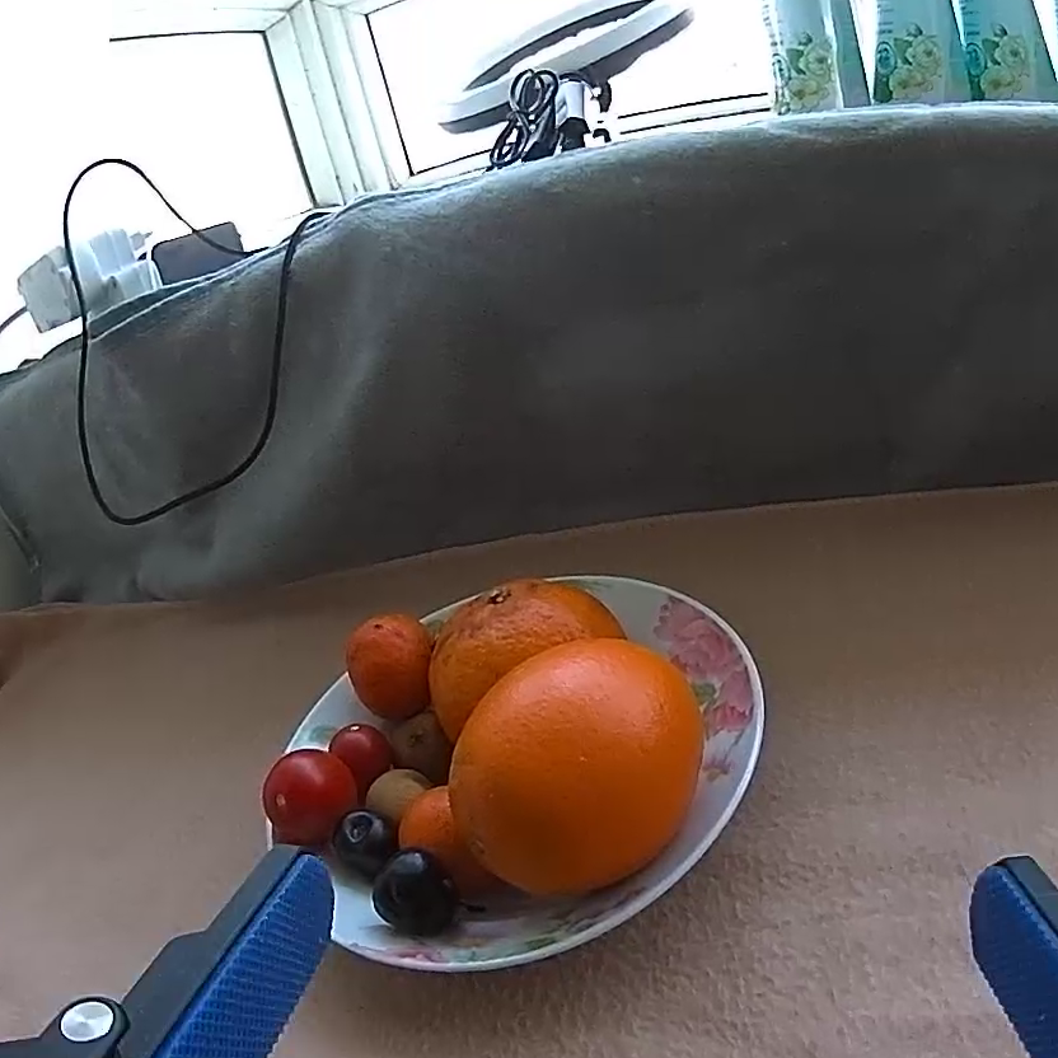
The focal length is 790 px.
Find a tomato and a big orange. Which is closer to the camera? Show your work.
Tomato: at (305, 795), depth ≈ 23.4 cm
Big orange: at (574, 772), depth ≈ 18.6 cm
Compare the depths: 18.6 < 23.4
Closer to the camera: big orange
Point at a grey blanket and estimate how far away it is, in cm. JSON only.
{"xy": [870, 300], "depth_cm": 29.2}
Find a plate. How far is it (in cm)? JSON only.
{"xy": [502, 932], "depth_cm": 20.8}
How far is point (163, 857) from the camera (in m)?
0.287
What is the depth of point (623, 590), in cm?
31.4
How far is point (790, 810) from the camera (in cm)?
24.4
